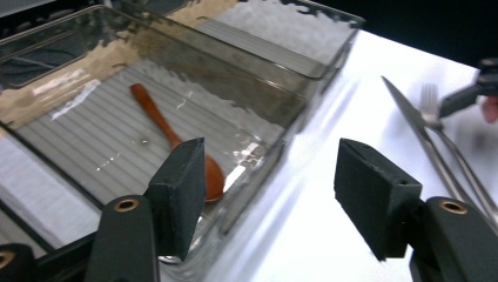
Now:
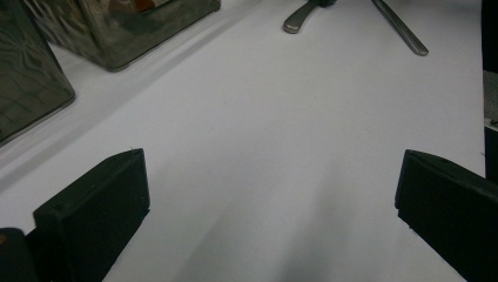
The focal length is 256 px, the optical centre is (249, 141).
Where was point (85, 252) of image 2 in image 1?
on the gripper
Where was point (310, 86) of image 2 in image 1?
out of view
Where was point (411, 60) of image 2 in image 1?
out of view
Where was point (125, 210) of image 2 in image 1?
on the gripper
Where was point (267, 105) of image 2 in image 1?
out of view
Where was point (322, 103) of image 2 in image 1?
out of view
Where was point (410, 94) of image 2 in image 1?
out of view
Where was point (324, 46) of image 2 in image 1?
hidden
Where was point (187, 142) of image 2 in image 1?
out of view
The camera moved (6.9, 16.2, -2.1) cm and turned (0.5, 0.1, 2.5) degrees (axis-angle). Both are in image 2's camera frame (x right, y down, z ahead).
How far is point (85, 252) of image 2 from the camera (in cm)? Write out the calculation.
Same point in image 1: it moves with the camera, so can't triangulate
Depth ≈ 6.0 cm
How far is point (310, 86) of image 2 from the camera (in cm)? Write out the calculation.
Same point in image 1: out of view, so can't triangulate
Depth ≈ 20.8 cm
